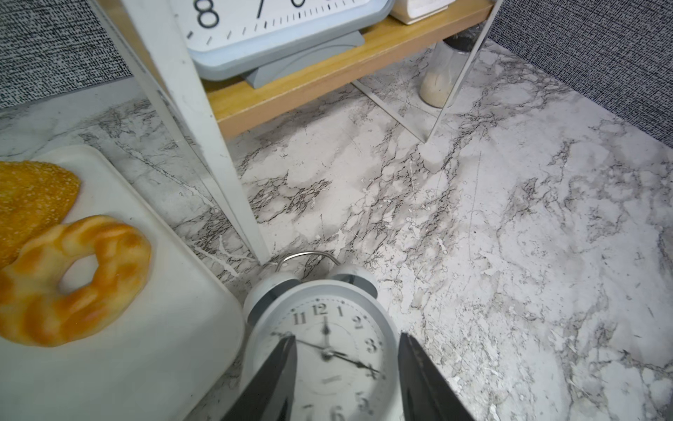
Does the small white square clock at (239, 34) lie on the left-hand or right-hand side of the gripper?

left

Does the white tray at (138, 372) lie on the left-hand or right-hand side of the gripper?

left

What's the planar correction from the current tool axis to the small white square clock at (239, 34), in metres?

left: 0.051 metres, then up: 0.109 metres

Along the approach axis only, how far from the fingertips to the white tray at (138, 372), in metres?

~0.047 metres

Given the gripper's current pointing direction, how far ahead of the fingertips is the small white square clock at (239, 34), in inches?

~3.0 inches

